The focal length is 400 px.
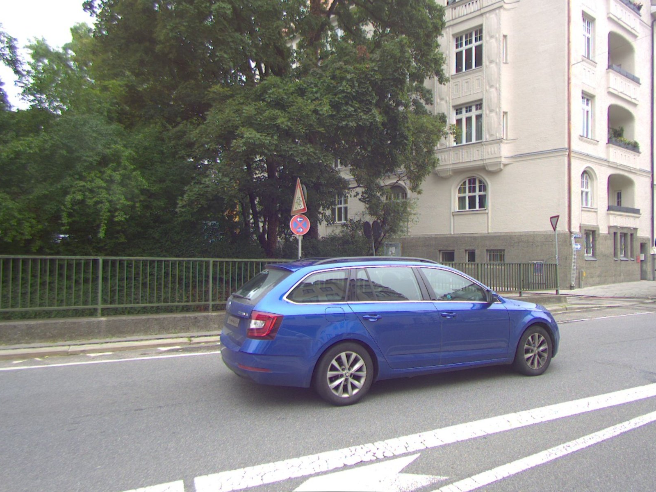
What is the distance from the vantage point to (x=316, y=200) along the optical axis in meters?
13.3

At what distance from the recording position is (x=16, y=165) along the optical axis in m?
11.6

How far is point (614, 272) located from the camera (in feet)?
73.8

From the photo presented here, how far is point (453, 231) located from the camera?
916 inches

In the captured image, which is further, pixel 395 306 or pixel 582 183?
pixel 582 183

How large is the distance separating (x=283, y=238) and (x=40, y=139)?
8.47 metres

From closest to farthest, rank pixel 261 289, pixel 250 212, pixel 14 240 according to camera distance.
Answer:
1. pixel 261 289
2. pixel 14 240
3. pixel 250 212

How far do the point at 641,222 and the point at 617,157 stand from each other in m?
4.95

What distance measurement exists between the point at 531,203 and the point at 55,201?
2031cm

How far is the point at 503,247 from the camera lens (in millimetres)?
21485

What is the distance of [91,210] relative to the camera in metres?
11.5

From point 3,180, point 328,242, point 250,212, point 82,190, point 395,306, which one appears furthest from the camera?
point 328,242

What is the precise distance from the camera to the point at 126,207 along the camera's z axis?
42.0ft

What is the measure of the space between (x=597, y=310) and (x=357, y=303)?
989 centimetres

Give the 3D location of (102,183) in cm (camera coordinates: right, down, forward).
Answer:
(-594, -159, 1079)

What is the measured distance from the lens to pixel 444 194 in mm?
23725

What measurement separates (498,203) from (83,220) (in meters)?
19.2

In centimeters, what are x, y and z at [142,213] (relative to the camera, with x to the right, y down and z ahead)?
(-578, -96, 1275)

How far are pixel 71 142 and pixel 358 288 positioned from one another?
9.83 meters

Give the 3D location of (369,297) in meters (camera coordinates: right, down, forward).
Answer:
(0.43, 0.52, 4.18)

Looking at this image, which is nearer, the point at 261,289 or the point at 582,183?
the point at 261,289

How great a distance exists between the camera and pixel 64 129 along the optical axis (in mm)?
10862

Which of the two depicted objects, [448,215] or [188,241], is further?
[448,215]
